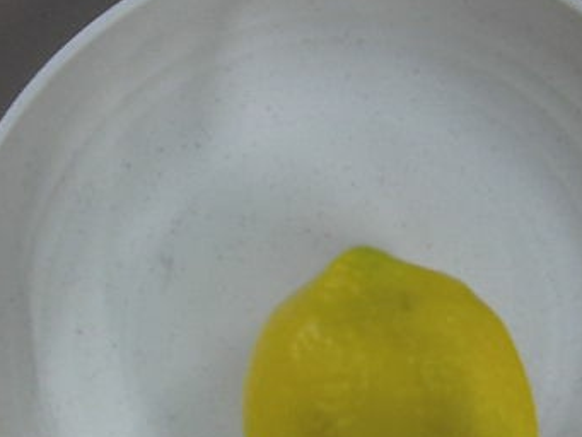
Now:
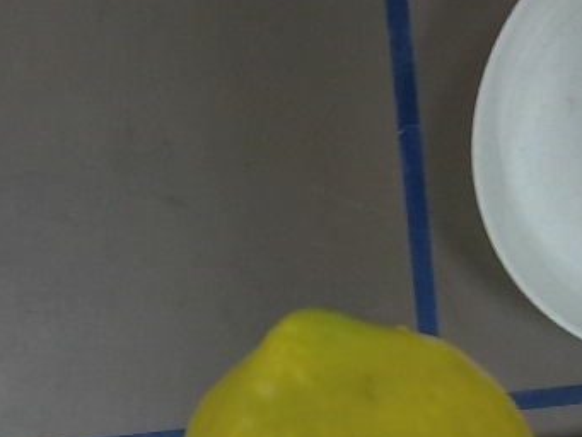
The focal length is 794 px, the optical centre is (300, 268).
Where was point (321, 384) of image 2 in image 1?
moved
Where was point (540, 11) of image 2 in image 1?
[103, 105]
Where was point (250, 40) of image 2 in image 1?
out of view
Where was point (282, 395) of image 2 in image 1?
moved
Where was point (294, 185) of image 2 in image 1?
out of view
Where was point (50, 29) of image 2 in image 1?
out of view
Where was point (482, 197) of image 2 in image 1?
out of view
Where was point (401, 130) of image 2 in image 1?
out of view
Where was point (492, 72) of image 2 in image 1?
out of view
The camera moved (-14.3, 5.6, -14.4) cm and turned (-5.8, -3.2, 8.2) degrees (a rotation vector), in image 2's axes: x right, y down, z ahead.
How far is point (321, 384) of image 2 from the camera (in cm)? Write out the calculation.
In image 1: it moved, so can't triangulate
Depth by eye ≈ 11.0 cm
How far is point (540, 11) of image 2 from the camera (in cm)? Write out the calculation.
In image 1: (103, 105)
Lens distortion: small
Without the rotation = (103, 105) rotated by (5.8, 3.2, -8.2) degrees = (118, 49)
Parallax in x = 118 − 540 = -422 px
Pixels from centre = 118 − 300 = -182 px
Depth = (focal length × move right − pixels from centre × move ahead) ÷ parallax = (794 × (-14.3) − (-182) × (-14.4)) ÷ (-422) = (-11354.2 − 2620.8) ÷ (-422) = -13975 ÷ (-422) = 33.1 cm
